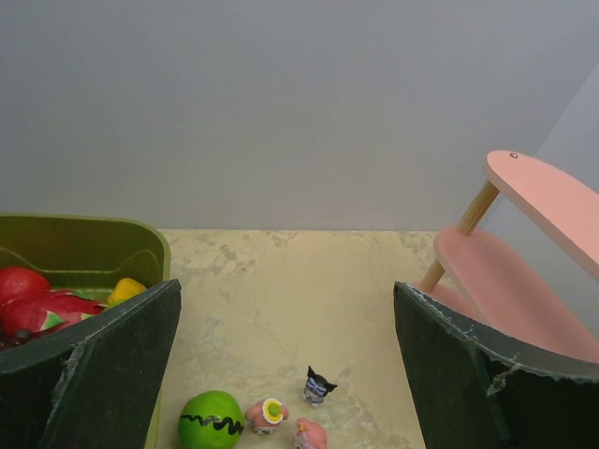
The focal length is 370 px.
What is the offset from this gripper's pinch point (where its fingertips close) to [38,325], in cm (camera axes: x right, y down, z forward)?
(-31.7, 9.6, 29.2)

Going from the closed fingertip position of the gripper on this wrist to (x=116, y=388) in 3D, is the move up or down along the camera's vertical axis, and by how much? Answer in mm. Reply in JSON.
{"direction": "down", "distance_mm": 19}

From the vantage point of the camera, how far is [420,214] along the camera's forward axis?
0.981 m

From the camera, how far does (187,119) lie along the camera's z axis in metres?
0.648

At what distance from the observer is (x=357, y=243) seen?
0.911m

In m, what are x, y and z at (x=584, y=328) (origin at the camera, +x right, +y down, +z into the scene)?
(0.440, 0.159, 0.568)

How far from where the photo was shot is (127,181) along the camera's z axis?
69.4 centimetres

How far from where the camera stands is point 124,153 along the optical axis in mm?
658

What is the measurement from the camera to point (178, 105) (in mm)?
628

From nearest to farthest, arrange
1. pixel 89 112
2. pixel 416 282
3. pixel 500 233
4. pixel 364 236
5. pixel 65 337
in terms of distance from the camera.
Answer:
pixel 65 337 < pixel 89 112 < pixel 416 282 < pixel 364 236 < pixel 500 233

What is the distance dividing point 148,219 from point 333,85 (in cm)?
46.3

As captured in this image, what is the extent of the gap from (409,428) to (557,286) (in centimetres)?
57.3

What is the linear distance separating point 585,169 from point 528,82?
0.244 meters

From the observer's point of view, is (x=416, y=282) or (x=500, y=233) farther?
(x=500, y=233)

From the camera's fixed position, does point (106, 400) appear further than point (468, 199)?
No

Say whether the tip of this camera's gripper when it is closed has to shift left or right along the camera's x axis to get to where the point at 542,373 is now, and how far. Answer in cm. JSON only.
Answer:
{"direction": "right", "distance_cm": 4.6}

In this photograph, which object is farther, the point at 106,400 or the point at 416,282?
the point at 416,282

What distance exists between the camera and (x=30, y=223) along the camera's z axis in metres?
0.505

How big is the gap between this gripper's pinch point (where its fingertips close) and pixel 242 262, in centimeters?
63.1

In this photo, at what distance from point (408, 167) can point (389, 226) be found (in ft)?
0.608

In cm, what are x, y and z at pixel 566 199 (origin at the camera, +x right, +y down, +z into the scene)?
(36.7, -3.9, 50.7)

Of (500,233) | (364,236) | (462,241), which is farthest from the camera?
(500,233)

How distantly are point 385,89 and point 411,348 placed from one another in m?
0.677

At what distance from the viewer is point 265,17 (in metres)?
0.574

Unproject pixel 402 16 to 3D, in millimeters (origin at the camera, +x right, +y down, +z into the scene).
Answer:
(169, -366, 626)

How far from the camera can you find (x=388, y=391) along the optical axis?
2.027 feet

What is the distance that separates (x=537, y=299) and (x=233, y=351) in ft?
1.664
